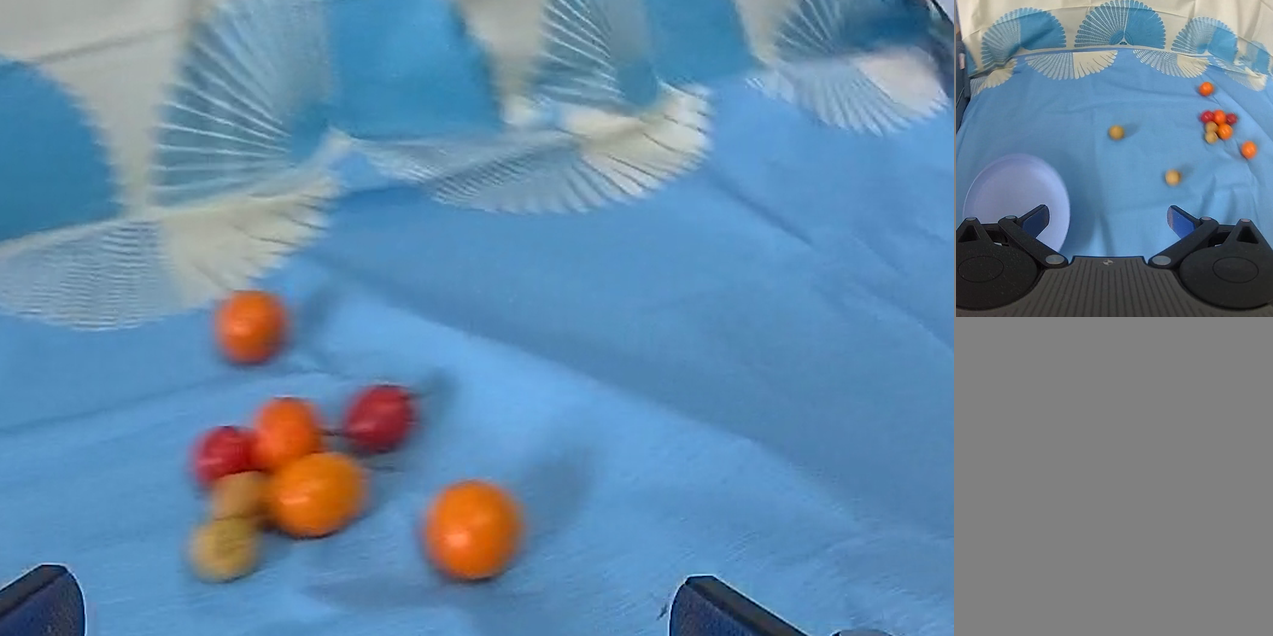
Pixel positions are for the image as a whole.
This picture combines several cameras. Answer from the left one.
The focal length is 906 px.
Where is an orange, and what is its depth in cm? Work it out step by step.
Position in the image: (469, 530)
Endpoints: (466, 583), (481, 482)
Apparent size = sqrt((481 - 466)^2 + (583 - 482)^2) = 102 px
Physical size: about 3.9 cm
Depth = focal length * physical size / apparent size = 906 * 3.9 / 102 = 34.6 cm
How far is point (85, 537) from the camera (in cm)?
38.9
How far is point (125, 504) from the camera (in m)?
0.403
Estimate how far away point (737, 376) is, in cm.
42.5
